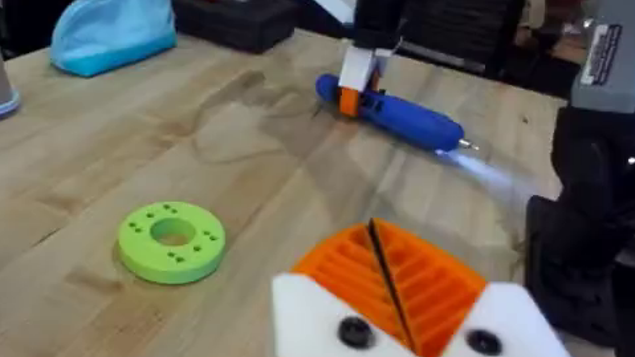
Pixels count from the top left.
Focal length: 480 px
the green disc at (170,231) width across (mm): 85
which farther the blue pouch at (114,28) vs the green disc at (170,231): blue pouch
